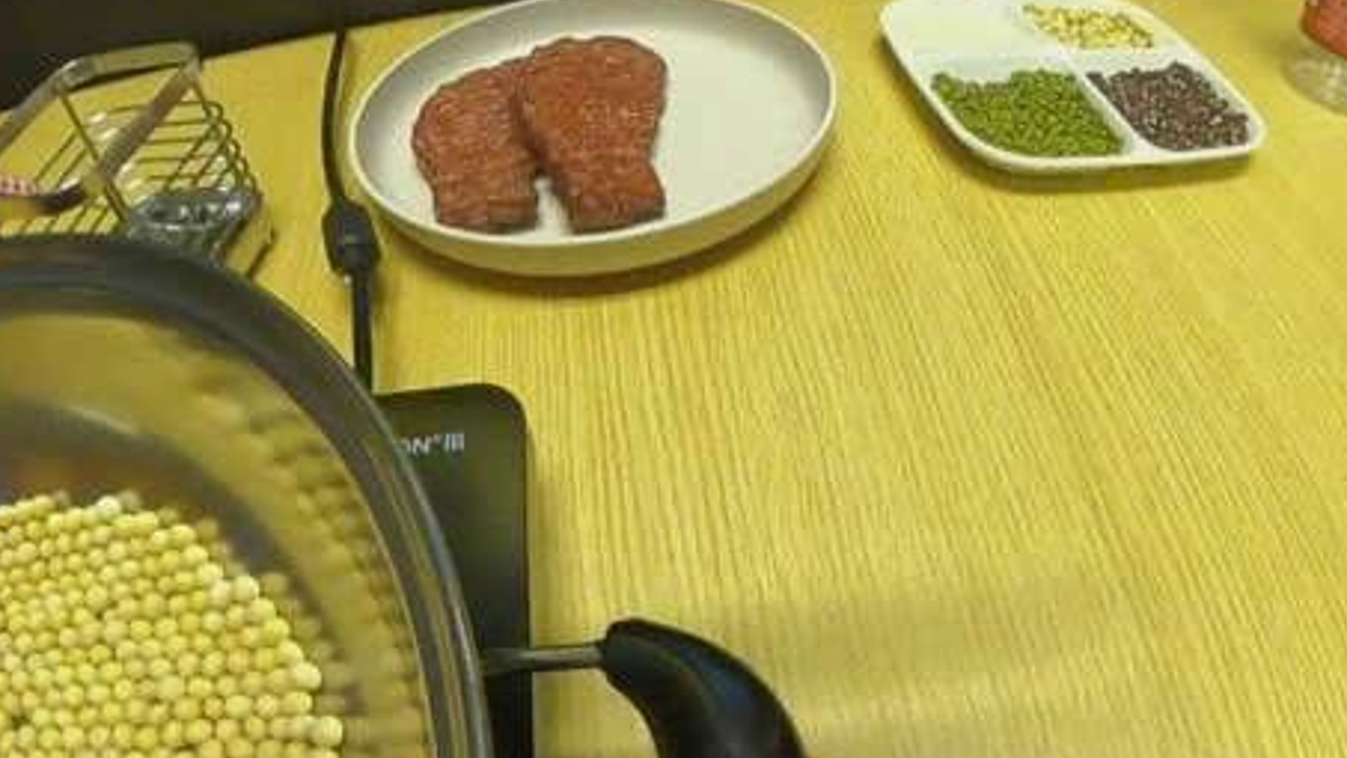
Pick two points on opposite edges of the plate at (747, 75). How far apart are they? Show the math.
Real size ≈ 20.6 cm
Opposite edges: (346, 132), (828, 132)
Size in the image = 828 - 346 = 482 px
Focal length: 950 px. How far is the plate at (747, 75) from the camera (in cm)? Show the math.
Distance = focal length · real size / size in the image = 950 · 20.6 / 482 = 40.6 cm
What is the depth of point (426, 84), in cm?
42.6
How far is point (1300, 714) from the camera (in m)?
0.198
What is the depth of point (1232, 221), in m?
0.327
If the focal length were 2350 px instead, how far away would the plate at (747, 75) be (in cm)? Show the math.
Distance = focal length · real size / size in the image = 2350 · 20.6 / 482 = 100.4 cm
